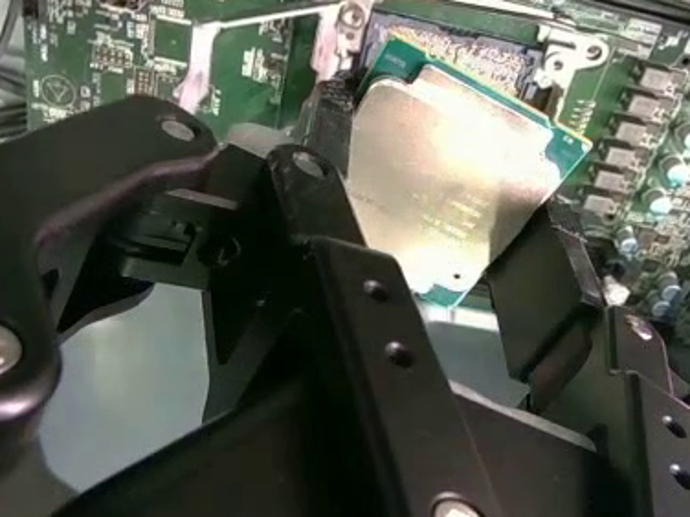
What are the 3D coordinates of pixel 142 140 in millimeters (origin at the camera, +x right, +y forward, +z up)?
(-28, 102, 17)

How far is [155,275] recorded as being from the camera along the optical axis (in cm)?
10.9

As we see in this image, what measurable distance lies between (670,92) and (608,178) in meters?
0.037

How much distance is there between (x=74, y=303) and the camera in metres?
0.102

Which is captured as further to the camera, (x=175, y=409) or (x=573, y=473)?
(x=175, y=409)

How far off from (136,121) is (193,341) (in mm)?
171

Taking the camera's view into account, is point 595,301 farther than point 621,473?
Yes

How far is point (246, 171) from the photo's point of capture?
0.119 metres

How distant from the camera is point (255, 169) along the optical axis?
12.0 cm

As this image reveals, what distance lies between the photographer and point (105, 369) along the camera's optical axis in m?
0.249

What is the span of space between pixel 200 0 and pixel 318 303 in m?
0.180

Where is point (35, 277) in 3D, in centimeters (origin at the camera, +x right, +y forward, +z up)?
(-3.1, 7.5, -0.2)

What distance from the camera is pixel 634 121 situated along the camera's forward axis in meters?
0.247

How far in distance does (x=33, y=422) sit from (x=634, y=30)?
225 millimetres

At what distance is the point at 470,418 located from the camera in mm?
89

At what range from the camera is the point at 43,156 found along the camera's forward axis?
0.090m

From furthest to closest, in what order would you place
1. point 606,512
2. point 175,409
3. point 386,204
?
1. point 175,409
2. point 386,204
3. point 606,512

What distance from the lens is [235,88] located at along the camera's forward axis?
0.255m

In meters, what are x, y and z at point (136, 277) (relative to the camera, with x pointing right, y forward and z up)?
(-0.030, 0.108, -0.003)

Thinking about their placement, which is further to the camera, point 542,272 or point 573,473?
point 542,272

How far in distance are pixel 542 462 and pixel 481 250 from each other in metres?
0.074

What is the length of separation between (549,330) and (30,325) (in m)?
0.097

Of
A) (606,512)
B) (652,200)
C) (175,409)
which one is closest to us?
(606,512)
